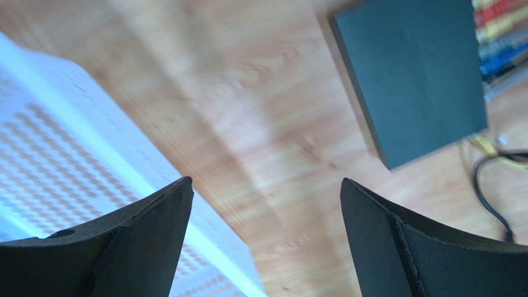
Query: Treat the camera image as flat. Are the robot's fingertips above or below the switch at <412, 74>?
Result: below
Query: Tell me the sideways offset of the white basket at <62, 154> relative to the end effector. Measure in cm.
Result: left by 20.9
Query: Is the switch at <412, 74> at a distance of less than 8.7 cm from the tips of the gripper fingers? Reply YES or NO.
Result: NO
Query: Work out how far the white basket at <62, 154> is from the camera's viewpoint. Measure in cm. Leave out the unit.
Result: 27.0
